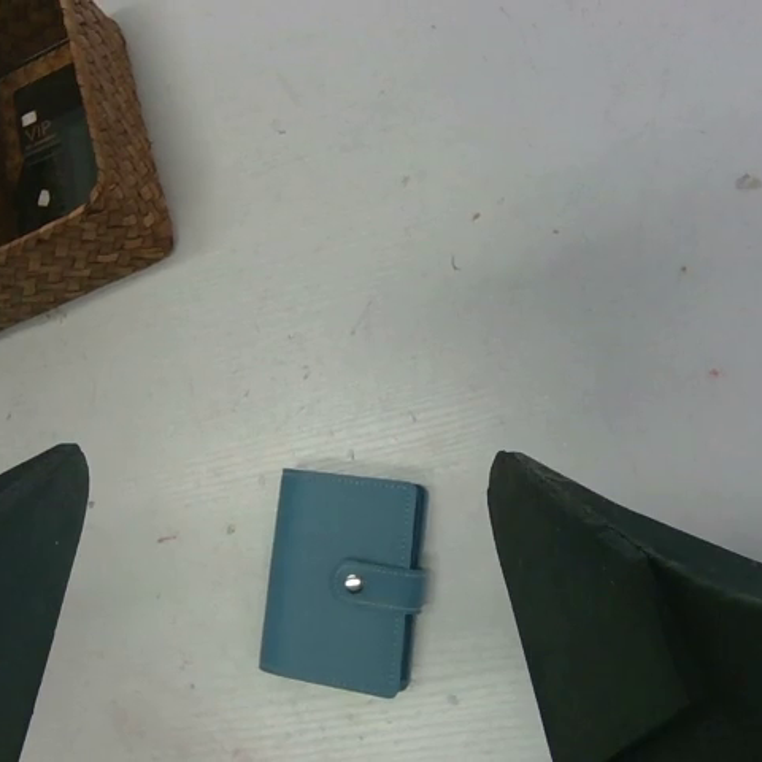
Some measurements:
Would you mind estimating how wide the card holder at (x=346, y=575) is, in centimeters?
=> 7.9 cm or so.
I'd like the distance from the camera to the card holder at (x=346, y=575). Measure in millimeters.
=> The depth is 342 mm.
